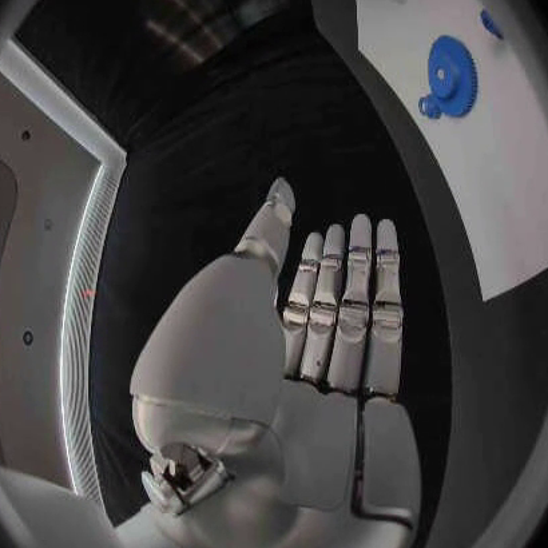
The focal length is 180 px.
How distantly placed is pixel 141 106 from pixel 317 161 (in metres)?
1.513

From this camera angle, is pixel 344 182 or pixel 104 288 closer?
pixel 344 182

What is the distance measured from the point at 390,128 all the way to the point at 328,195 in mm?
457

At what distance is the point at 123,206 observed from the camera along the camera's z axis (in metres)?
1.121

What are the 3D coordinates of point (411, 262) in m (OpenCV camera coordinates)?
(0.465, -0.030, 0.520)

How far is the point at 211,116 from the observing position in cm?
100.2

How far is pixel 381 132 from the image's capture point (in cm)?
66.9

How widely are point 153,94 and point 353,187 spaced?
61.62 inches

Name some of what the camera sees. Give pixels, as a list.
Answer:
- gear (448, 76)

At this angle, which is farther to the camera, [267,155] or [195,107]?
[195,107]

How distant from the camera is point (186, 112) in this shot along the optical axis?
111.9 centimetres

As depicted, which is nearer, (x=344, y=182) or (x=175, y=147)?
(x=344, y=182)

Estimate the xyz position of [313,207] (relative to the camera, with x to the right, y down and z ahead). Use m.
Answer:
(0.156, -0.207, 0.687)

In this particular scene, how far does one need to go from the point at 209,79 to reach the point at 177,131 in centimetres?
40.1

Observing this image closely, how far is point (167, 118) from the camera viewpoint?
3.870 feet

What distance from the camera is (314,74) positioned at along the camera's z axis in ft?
2.768

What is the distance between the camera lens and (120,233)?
105.3 centimetres

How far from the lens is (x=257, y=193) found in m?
0.772
